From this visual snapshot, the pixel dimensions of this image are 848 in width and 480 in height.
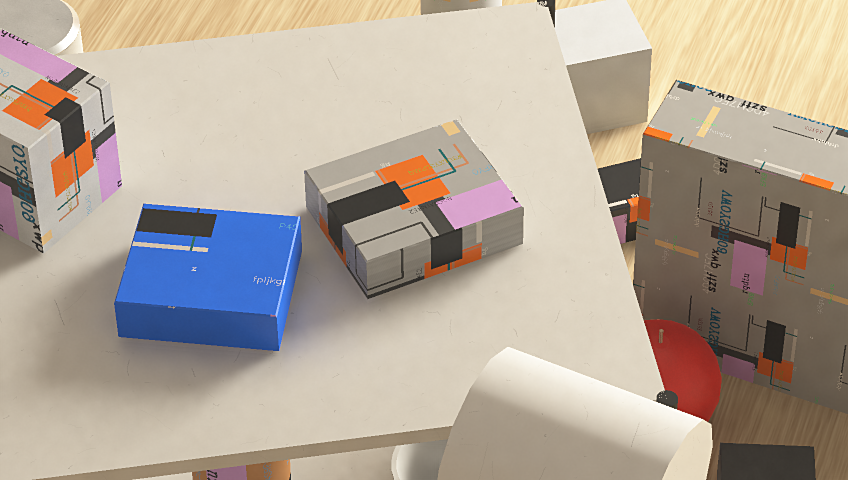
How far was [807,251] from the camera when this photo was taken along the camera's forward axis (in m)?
1.67

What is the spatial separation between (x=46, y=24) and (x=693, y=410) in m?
0.53

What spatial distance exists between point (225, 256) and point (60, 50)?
523 mm

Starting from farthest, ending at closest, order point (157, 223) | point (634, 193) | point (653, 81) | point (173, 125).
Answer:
point (653, 81) → point (634, 193) → point (173, 125) → point (157, 223)

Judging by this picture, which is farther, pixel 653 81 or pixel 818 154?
pixel 653 81

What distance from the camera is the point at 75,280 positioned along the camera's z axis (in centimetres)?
139.5

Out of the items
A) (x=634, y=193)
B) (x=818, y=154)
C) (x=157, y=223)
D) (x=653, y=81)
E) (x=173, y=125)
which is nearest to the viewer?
(x=157, y=223)

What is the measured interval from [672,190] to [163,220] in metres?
0.41

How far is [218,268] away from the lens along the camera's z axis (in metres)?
1.36

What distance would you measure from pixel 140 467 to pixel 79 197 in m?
0.17

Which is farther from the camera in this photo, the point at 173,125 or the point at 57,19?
the point at 57,19

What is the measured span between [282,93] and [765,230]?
347mm

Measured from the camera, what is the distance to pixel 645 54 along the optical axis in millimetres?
1906

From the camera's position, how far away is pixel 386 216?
138.7 cm

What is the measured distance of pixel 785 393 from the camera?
1763 millimetres

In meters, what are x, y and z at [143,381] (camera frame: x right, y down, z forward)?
(-0.139, 0.070, 1.344)

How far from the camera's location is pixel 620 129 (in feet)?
6.39

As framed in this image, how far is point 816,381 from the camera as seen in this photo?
5.718 ft

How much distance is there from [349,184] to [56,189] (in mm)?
151

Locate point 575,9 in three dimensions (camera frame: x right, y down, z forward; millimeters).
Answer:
(108, -164, 1935)

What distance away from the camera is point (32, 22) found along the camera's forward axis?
1868mm

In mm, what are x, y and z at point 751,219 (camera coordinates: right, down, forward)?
(202, -13, 1673)
